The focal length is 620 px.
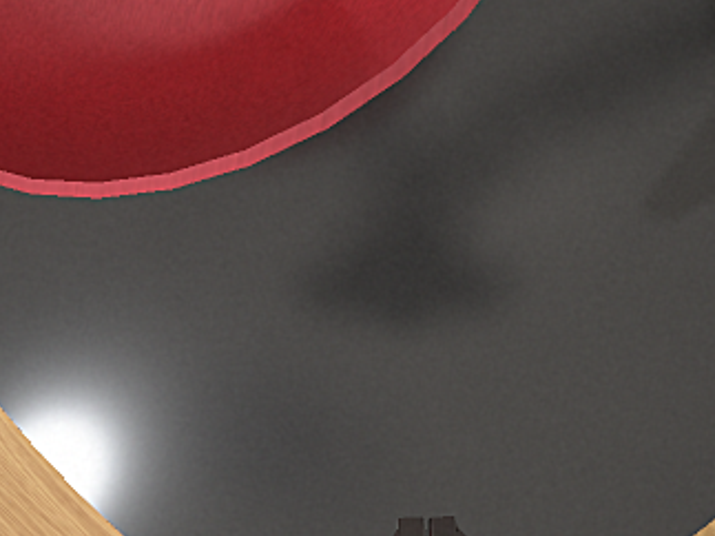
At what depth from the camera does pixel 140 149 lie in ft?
0.43

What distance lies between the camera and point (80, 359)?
19.0cm

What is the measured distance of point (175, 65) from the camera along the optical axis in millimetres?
156

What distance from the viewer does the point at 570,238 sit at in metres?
0.18

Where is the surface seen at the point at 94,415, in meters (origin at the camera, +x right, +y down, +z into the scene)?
(-0.090, 0.049, 0.194)

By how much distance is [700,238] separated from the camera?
6.84 inches

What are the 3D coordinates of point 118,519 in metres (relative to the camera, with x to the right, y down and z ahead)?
(-0.088, 0.091, 0.202)

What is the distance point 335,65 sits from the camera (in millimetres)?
134

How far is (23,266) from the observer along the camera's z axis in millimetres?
184

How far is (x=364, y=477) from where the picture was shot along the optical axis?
0.19 meters

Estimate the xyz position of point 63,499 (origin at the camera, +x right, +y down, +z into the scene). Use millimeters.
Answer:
(-641, 494, 1177)

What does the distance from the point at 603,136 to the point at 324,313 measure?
98mm

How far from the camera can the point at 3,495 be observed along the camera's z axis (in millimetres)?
1186
